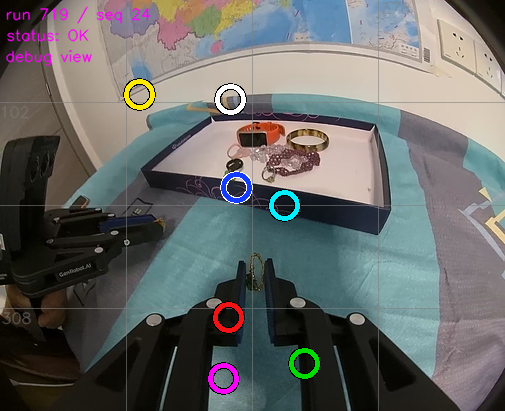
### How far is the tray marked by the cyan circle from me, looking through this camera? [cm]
16.6

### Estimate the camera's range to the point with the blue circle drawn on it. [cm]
17.6

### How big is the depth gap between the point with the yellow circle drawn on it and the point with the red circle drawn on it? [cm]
39.7

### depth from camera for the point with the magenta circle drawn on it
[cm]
9.2

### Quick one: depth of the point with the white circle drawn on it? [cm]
37.3

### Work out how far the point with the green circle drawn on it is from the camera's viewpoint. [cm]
5.1

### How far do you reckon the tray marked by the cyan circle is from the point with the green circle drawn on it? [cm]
13.1

